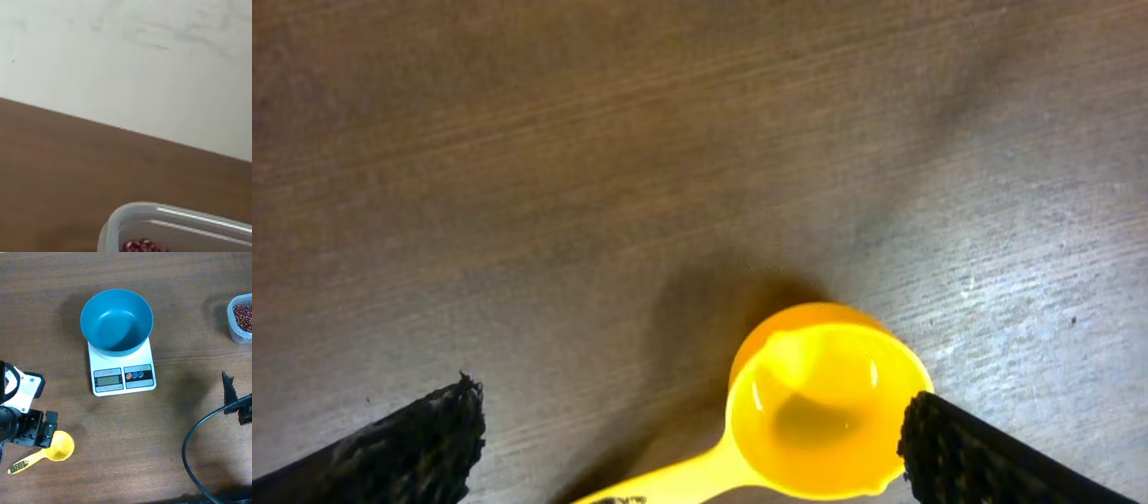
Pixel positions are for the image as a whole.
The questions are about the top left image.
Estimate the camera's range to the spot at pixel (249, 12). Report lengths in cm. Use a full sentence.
The distance from the camera to the spot at pixel (249, 12) is 59.0 centimeters.
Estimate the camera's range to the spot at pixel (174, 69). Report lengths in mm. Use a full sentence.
The z-distance from the camera to the spot at pixel (174, 69) is 612 millimeters.
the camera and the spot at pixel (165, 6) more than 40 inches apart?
no
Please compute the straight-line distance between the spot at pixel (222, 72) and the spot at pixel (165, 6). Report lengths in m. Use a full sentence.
The distance separating the spot at pixel (222, 72) and the spot at pixel (165, 6) is roughly 0.106 meters.
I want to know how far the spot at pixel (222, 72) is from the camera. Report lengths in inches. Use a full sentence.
The depth of the spot at pixel (222, 72) is 24.3 inches.
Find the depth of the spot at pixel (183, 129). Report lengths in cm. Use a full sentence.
From the viewpoint of this photo, the spot at pixel (183, 129) is 64.4 centimeters away.
